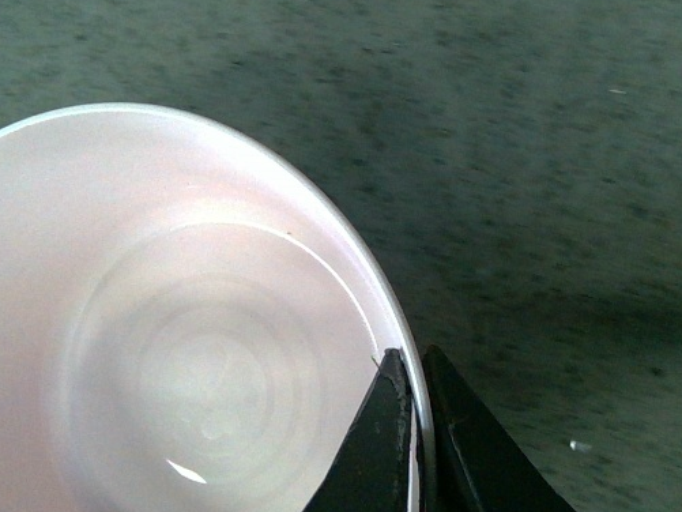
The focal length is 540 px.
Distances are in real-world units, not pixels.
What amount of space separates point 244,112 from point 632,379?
134 millimetres

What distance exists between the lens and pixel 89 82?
0.629 ft

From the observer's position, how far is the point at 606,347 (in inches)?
5.22

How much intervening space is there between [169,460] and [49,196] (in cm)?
7.0

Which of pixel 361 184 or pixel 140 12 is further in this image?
pixel 140 12

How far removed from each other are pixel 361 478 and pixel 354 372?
64 millimetres

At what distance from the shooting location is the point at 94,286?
0.475ft

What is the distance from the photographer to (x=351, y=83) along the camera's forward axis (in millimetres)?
162

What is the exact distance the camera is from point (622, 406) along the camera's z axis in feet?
0.425

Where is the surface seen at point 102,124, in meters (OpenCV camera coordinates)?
(-0.044, -0.024, 0.101)

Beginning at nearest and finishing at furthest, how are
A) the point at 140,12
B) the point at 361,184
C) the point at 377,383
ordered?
the point at 377,383, the point at 361,184, the point at 140,12

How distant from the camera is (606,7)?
0.474 ft

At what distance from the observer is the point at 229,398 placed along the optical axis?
136mm

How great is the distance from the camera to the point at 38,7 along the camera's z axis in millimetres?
206

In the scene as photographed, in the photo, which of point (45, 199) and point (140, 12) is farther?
point (140, 12)

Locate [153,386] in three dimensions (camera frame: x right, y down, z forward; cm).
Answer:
(-4.8, 3.3, 14.1)

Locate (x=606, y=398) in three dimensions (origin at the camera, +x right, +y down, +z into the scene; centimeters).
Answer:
(6.6, 3.5, 13.1)

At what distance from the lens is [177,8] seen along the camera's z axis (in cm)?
18.7

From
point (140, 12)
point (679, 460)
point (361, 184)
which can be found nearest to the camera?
point (679, 460)

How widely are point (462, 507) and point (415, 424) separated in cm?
1.3

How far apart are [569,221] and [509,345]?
0.118ft

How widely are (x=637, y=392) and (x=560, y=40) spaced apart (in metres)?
0.096

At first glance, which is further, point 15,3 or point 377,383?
point 15,3
